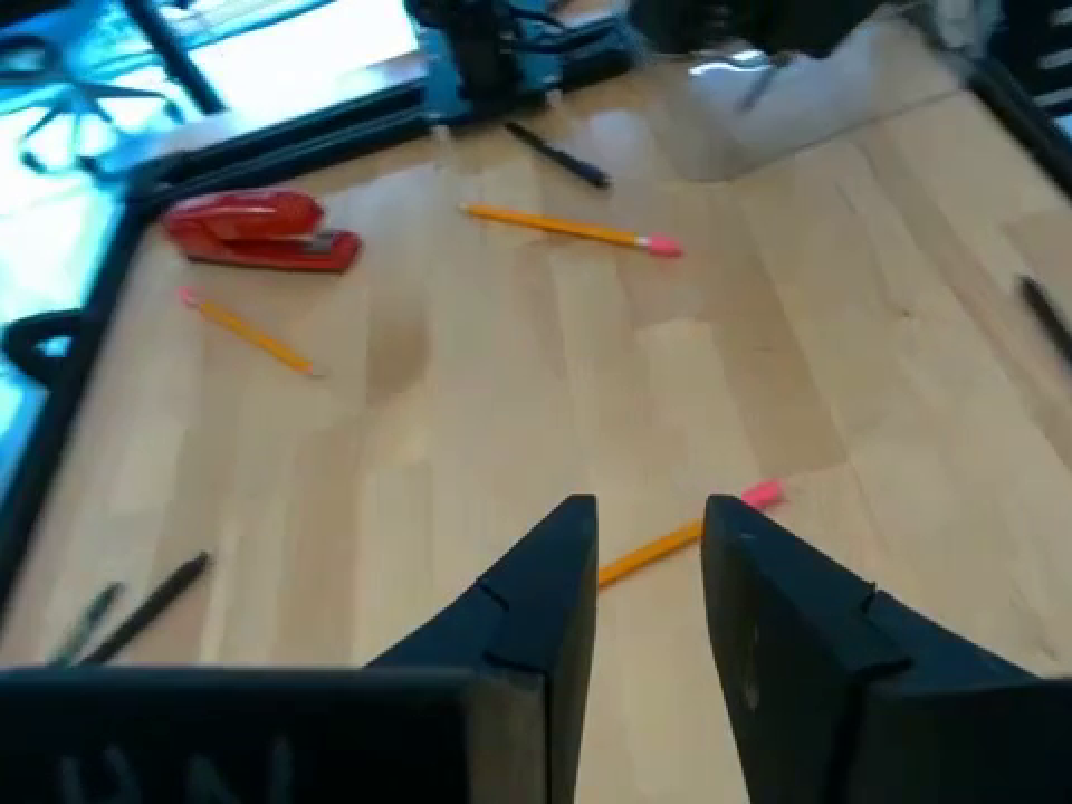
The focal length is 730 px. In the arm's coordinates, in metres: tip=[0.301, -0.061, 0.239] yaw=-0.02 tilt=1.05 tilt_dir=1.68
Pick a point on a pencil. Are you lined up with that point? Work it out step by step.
Pencil: at (682, 537)
Going straight down, the gripper lands: below the picture
Error right in the picture ≈ -0.014 m
Error up in the picture ≈ 0.134 m
Picture right, in the arm's axes = (cos(yaw), sin(yaw)) = (cos(-0.02), sin(-0.02)) = (1.000, -0.020)
Picture up, in the arm's axes = (-sin(yaw), cos(yaw)) = (0.020, 1.000)
Move = error right · picture right + error up · picture up = -0.014 · (1.000, -0.020) + 0.134 · (0.020, 1.000) = (-0.011, 0.134) m
Target = tip + move = (0.301, -0.061) + (-0.011, 0.134) = (0.290, 0.073) m
Distance to move = √((-0.011)² + 0.134²) = 0.134 m
Lined up (within 0.02 m)? 0.134 ≥ 0.02, so no
